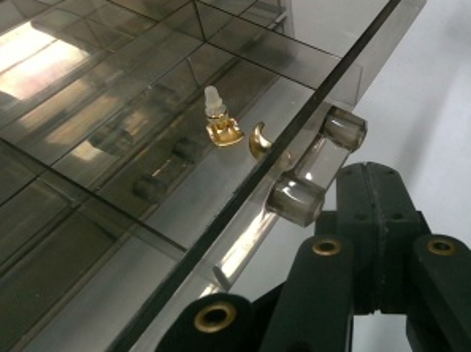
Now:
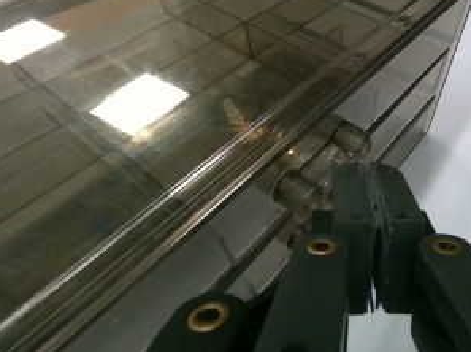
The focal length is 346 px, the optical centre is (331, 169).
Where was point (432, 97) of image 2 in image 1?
[280, 18]
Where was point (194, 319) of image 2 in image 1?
on the gripper
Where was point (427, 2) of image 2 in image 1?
out of view
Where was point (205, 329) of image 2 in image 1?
on the gripper
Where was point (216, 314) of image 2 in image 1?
on the gripper
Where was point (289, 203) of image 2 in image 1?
on the gripper
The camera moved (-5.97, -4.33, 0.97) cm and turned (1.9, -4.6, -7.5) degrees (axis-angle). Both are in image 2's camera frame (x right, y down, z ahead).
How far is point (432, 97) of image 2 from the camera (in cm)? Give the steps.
In image 1: (280, 18)
Lens distortion: small
Without the rotation = (280, 18) rotated by (-1.9, 4.6, 7.5) degrees = (327, 29)
Disparity in x = 327 - 432 = -105 px
Pixels from centre = 327 - 331 = -4 px
Depth = (focal length × move right - pixels from centre × move ahead) / disparity = (346 × (-5.97) - (-4) × 0.97) / (-105) = (-2065.62 - (-3.88)) / (-105) = -2061.74 / (-105) = 19.6 cm
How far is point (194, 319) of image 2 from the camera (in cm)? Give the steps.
In image 1: it moves with the camera, so can't triangulate
Depth by eye ≈ 5.5 cm
